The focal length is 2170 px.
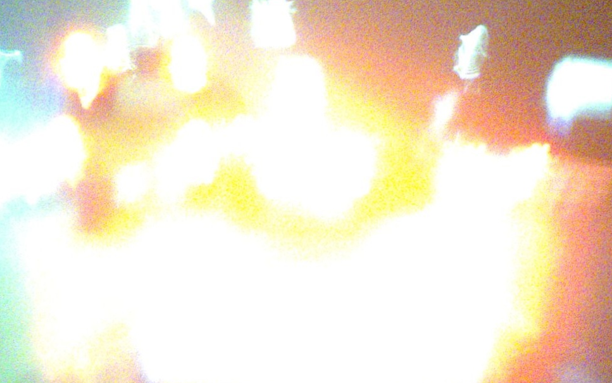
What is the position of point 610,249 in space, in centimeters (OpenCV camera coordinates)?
(771, 144, 5473)

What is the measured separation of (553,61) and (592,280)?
558 cm

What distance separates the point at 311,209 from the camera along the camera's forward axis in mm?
9832

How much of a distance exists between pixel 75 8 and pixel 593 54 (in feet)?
45.1

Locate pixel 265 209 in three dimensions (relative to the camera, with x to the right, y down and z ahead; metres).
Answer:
(-0.18, 0.08, 9.85)

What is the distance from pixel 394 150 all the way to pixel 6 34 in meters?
47.8

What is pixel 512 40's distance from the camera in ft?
180

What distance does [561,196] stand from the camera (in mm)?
41147

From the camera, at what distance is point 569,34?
178ft

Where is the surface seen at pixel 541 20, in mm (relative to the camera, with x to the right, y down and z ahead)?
(5913, -4261, 54285)

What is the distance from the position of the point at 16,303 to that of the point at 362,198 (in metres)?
48.3

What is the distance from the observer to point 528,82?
5451 cm

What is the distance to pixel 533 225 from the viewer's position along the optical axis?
41.1m

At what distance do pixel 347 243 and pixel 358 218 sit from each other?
13 centimetres

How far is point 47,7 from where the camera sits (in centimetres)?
5745

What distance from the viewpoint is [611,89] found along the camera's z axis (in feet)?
179

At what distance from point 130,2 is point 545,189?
64.2ft

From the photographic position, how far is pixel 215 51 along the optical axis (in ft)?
125
